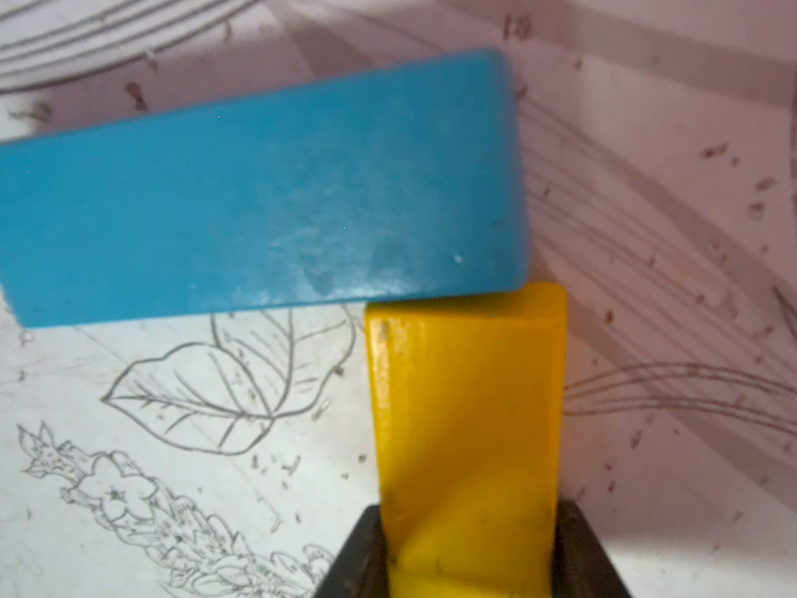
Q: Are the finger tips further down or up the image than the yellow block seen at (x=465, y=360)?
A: down
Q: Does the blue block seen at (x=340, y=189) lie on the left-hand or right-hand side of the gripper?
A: left
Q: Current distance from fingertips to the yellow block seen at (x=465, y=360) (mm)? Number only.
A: 42
